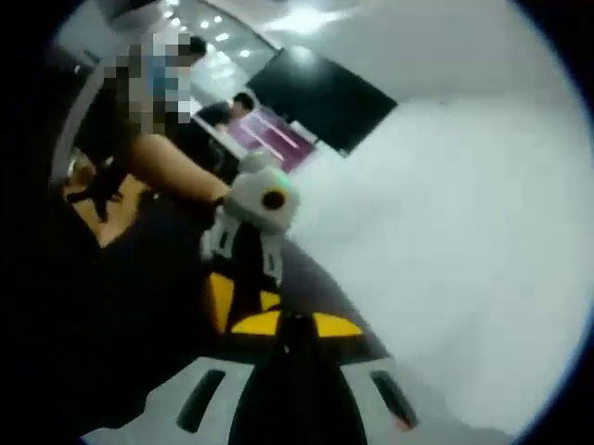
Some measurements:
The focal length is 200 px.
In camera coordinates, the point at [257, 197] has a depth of 200 mm.
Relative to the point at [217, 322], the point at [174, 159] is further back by 125 mm.
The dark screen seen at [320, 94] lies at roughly 708 mm from the camera.
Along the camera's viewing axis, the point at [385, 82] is 1513 mm out.
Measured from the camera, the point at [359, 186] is 1194 mm away.
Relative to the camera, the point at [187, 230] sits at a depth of 216 mm.
